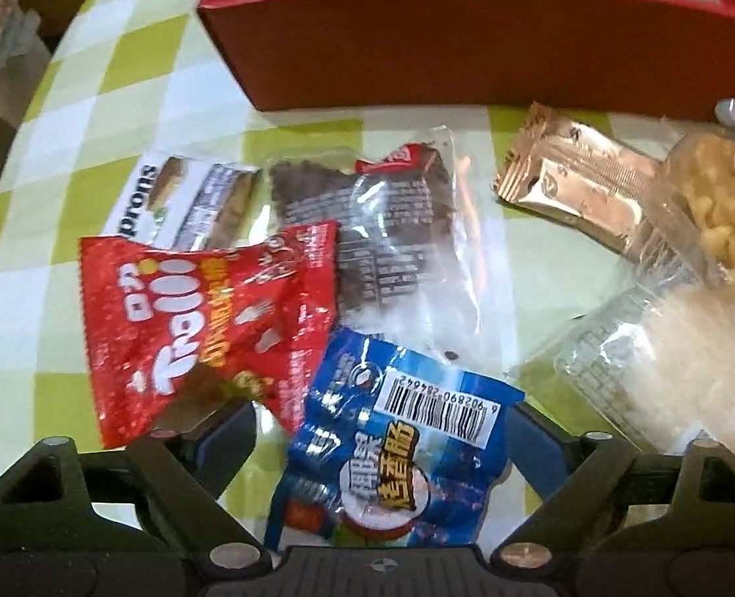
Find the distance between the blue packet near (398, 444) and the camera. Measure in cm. approx. 15.0 cm
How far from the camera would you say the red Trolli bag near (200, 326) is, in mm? approx. 162 mm
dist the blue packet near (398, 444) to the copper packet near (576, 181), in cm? approx. 11.9 cm
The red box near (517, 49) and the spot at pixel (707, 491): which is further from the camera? the red box near (517, 49)
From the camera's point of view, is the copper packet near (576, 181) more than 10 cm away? yep
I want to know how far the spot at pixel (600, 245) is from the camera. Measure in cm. approx. 17.4 cm
